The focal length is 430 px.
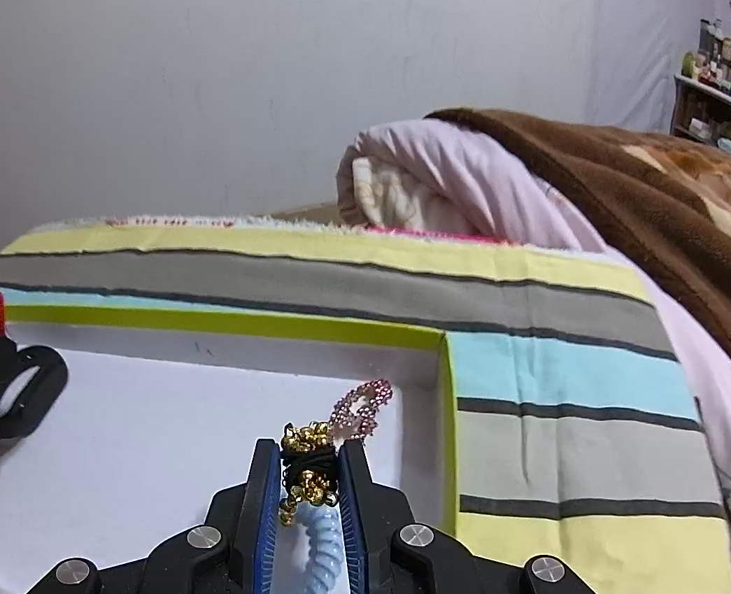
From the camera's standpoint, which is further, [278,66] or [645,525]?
[278,66]

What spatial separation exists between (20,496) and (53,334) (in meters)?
0.105

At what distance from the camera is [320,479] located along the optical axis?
0.374 feet

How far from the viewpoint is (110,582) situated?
5.4cm

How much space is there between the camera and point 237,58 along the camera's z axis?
0.975m

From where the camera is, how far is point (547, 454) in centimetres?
16.5

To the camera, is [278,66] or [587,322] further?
[278,66]

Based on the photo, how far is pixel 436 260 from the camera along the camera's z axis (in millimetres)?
283

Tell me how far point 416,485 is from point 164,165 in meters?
1.168

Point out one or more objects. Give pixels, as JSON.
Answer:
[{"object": "black band", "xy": [28, 394]}]

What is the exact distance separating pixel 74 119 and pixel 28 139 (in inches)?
6.02

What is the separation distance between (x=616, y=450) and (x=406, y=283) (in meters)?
0.154

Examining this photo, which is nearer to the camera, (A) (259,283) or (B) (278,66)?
(A) (259,283)

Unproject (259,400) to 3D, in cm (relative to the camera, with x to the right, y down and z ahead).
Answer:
(-4.8, 4.7, 18.8)

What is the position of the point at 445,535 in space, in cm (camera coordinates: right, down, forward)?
(1.7, 4.4, 7.2)

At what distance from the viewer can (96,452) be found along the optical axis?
158 millimetres

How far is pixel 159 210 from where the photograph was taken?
1137 mm

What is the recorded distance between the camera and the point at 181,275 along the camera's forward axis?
27.2 centimetres
